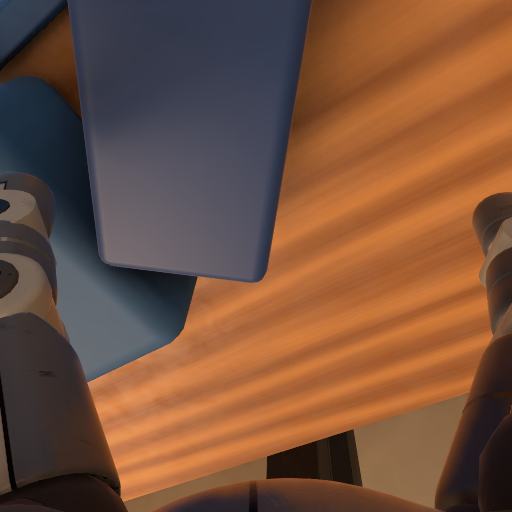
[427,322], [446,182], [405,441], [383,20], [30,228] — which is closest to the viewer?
[30,228]

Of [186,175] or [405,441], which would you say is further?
[405,441]

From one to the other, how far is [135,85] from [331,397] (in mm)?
377

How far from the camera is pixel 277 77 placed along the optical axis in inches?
6.20

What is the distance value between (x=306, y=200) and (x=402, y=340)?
0.577ft

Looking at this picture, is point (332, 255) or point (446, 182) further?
point (332, 255)

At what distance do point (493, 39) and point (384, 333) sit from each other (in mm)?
245

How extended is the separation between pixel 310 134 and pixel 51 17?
0.564 ft

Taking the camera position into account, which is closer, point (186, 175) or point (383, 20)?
point (186, 175)

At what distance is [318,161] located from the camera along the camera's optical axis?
29.1 centimetres

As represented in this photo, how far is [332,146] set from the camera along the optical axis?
28.4 centimetres

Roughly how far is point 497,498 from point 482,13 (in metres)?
0.272

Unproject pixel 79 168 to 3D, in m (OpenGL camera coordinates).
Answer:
(-0.105, 0.052, -0.243)

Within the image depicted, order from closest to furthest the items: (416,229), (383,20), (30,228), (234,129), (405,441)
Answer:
(30,228) < (234,129) < (383,20) < (416,229) < (405,441)

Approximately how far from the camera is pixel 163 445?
1.672 feet

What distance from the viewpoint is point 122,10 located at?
0.147m

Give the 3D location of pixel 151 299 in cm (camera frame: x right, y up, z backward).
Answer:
(-6.4, -2.7, -25.0)

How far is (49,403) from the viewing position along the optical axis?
0.245ft

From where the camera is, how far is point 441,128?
273mm

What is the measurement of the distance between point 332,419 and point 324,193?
11.10 inches

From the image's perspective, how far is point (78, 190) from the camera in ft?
0.765

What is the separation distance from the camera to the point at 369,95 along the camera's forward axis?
264mm

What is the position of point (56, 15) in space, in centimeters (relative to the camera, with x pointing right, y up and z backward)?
(-11.7, 14.2, -24.1)
